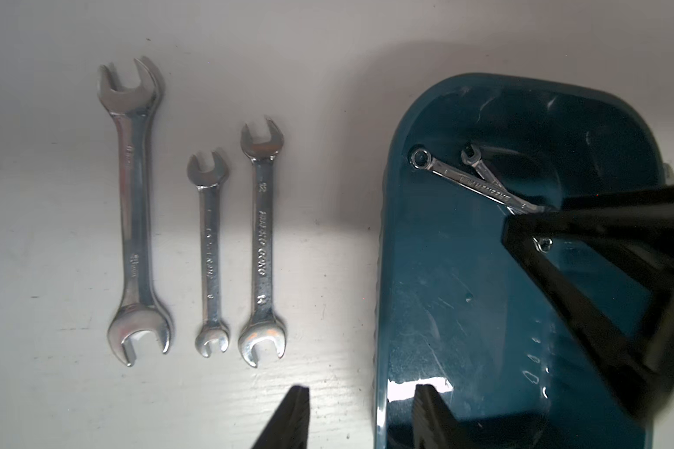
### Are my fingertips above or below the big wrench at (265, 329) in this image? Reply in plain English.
The fingertips appear below the big wrench at (265, 329) in the image.

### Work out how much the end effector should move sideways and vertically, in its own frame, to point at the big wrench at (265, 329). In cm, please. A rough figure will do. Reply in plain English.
The alignment correction needed for the big wrench at (265, 329) in the end effector's frame is 6 centimetres to the left and 5 centimetres down.

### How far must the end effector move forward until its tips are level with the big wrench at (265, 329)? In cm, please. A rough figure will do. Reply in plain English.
Only counting the approach direction, the big wrench at (265, 329) is forward of the fingertip plane by 8 centimetres.

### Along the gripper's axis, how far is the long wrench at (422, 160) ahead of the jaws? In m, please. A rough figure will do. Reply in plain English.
The along-axis distance from the fingertips to the long wrench at (422, 160) works out to 0.14 metres.

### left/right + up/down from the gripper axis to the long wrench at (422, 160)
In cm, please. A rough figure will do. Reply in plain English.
The sideways and vertical offset from the gripper's axis to the long wrench at (422, 160) is 4 centimetres to the right and 4 centimetres up.

